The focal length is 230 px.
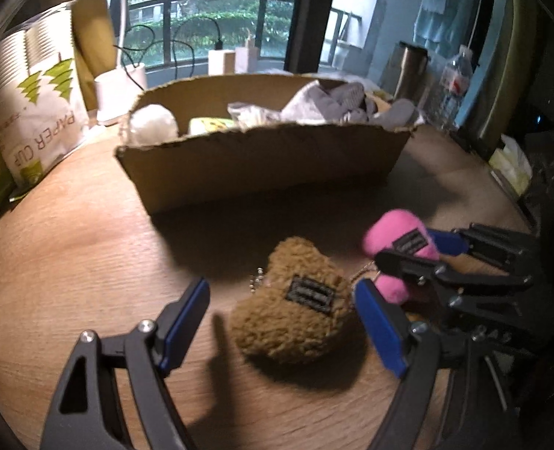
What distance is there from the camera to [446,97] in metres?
0.332

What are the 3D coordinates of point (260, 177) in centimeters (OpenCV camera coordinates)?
(-1.3, -3.6, 16.9)

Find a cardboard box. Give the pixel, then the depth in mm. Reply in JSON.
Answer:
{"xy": [260, 169], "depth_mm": 160}

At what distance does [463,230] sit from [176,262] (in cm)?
21.6

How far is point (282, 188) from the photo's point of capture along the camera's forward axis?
0.632 ft

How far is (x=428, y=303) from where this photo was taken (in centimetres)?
14.0

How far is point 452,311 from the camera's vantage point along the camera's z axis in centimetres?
7.4

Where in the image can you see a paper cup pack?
[35,107]

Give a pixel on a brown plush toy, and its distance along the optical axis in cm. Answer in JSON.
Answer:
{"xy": [296, 312], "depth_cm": 10.1}

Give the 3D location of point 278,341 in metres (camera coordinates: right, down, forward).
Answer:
(0.001, 0.054, 0.094)

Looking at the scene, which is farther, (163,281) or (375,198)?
(375,198)

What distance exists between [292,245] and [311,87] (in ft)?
0.674

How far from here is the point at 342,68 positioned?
1.723 m

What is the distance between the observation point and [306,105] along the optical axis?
9.31 inches

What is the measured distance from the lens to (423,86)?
38.0 cm

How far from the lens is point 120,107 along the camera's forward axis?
0.857 ft

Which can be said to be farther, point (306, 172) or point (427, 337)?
point (306, 172)

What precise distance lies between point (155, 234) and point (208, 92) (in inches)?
6.30

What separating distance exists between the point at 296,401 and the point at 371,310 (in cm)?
6.6

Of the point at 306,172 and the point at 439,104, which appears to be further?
the point at 439,104
